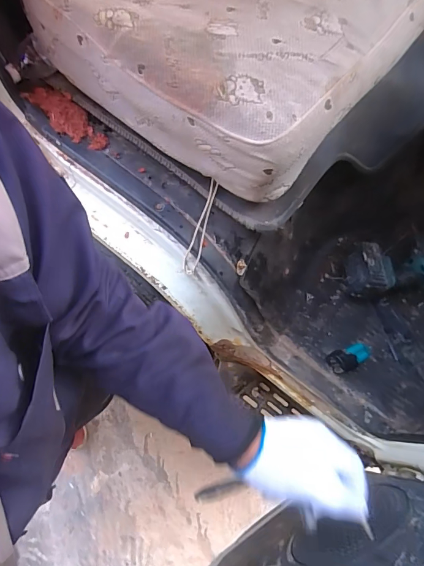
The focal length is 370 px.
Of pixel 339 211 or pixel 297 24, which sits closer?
pixel 297 24

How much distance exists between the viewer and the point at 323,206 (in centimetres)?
85.3

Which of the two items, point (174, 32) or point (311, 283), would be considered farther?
point (311, 283)

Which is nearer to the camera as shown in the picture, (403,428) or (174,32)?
(174,32)

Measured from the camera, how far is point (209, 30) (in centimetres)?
54.5

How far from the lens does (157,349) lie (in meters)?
0.381

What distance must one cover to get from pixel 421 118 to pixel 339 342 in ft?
1.569

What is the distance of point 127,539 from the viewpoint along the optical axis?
113.0cm

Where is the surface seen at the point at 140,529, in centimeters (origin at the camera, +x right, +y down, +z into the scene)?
(-25.1, 83.7, 115.3)

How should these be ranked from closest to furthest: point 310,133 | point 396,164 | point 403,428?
point 310,133 < point 403,428 < point 396,164

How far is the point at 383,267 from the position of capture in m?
0.846

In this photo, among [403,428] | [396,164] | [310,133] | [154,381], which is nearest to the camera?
[154,381]

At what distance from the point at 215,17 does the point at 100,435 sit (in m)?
1.267

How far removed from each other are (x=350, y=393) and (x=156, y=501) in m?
0.795

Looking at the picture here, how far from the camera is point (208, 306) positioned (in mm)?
793

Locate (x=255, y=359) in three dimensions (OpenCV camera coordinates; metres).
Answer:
(0.093, 0.191, 0.889)

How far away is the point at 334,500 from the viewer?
36.1 centimetres

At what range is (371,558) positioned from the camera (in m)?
0.424

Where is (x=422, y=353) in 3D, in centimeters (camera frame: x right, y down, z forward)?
(45.1, 16.6, 87.0)

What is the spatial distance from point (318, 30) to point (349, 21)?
50 mm

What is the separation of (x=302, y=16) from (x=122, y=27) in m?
0.256

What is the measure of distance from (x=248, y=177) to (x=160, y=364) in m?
0.322

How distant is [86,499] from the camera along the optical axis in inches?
46.66
